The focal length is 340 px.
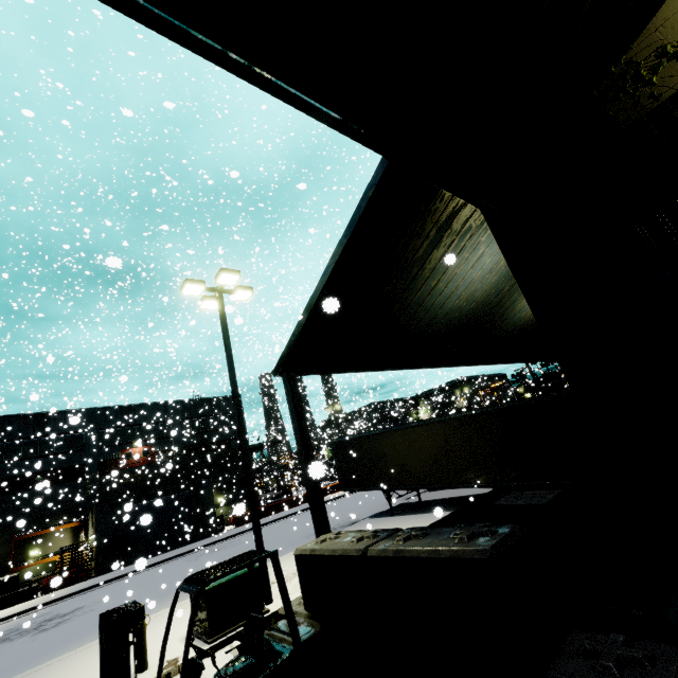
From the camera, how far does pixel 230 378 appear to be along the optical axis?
11094 mm

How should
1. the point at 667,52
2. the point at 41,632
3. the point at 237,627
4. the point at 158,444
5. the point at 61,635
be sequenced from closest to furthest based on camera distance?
the point at 667,52
the point at 237,627
the point at 61,635
the point at 41,632
the point at 158,444

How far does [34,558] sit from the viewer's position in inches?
1133

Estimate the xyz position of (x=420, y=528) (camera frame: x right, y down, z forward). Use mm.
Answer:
(1150, 2684, 4812)

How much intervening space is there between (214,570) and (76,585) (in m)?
28.4

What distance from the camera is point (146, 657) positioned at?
7.23 meters

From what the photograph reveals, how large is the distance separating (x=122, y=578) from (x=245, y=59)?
2948 centimetres

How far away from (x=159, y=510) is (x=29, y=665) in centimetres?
2001

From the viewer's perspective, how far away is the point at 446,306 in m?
9.94

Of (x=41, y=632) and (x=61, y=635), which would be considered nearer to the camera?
(x=61, y=635)

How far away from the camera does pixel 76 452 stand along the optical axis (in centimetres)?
3328

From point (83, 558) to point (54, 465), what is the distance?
9631 mm

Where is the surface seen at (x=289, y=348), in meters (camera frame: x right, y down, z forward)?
(-1.15, 0.21, 7.91)

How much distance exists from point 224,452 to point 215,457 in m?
3.00

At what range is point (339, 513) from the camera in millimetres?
24172

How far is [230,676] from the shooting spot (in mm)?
3980

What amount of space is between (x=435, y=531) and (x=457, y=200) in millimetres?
6155

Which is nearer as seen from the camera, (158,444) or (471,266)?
(471,266)

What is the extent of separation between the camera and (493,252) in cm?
912

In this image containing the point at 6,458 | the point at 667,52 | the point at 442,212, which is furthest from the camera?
the point at 6,458

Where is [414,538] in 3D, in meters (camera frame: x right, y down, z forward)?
(1.02, 2.68, 4.55)

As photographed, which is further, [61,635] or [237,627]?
[61,635]

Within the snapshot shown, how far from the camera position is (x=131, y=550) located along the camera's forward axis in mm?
26797
